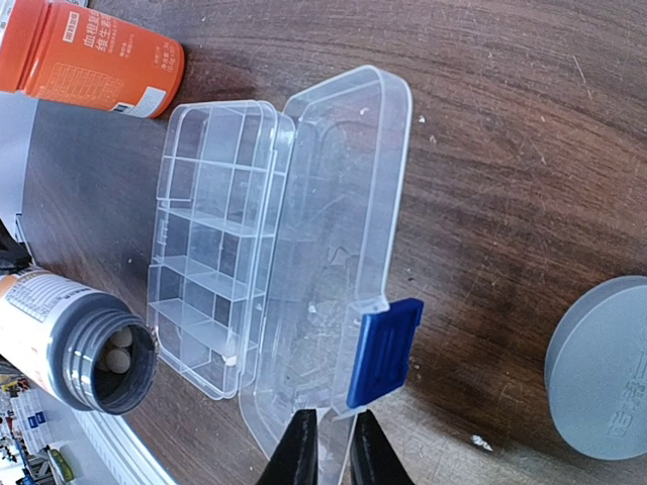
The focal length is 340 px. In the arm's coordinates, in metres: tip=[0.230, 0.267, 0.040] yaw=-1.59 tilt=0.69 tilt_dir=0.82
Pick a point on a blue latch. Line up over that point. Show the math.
Blue latch: at (387, 333)
Spot straight below the gripper: (334, 423)
Offset right in the image ≈ 0.020 m
Offset up in the image ≈ 0.033 m
Image right, in the arm's axes = (cos(yaw), sin(yaw)) = (cos(-1.59), sin(-1.59)) = (-0.019, -1.000)
Image up, in the arm's axes = (-sin(yaw), cos(yaw)) = (1.000, -0.019)
Move = offset right * image right + offset up * image up = 0.020 * (-0.019, -1.000) + 0.033 * (1.000, -0.019) = (0.033, -0.021) m
Target = tip + move = (0.230, 0.267) + (0.033, -0.021) = (0.263, 0.246) m
Length of the move = sqrt(0.033^2 + (-0.021)^2) = 0.039 m
Lined up to begin with (within 0.02 m)? 0.039 >= 0.02, so no
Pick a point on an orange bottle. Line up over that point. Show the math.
Orange bottle: at (66, 53)
Spot straight below the gripper: (334, 423)
Offset right in the image ≈ -0.111 m
Offset up in the image ≈ 0.145 m
Image right, in the arm's axes = (cos(yaw), sin(yaw)) = (cos(-1.59), sin(-1.59)) = (-0.019, -1.000)
Image up, in the arm's axes = (-sin(yaw), cos(yaw)) = (1.000, -0.019)
Move = offset right * image right + offset up * image up = -0.111 * (-0.019, -1.000) + 0.145 * (1.000, -0.019) = (0.147, 0.108) m
Target = tip + move = (0.230, 0.267) + (0.147, 0.108) = (0.377, 0.375) m
Length of the move = sqrt(0.147^2 + 0.108^2) = 0.182 m
Lined up to begin with (within 0.02 m)? 0.182 >= 0.02, so no
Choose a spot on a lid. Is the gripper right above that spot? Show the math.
Lid: at (596, 358)
Spot straight below the gripper: (334, 423)
Offset right in the image ≈ 0.071 m
Offset up in the image ≈ 0.023 m
Image right, in the arm's axes = (cos(yaw), sin(yaw)) = (cos(-1.59), sin(-1.59)) = (-0.019, -1.000)
Image up, in the arm's axes = (-sin(yaw), cos(yaw)) = (1.000, -0.019)
Move = offset right * image right + offset up * image up = 0.071 * (-0.019, -1.000) + 0.023 * (1.000, -0.019) = (0.022, -0.071) m
Target = tip + move = (0.230, 0.267) + (0.022, -0.071) = (0.252, 0.196) m
Length of the move = sqrt(0.022^2 + (-0.071)^2) = 0.074 m
Lined up (within 0.02 m)? 0.074 >= 0.02, so no
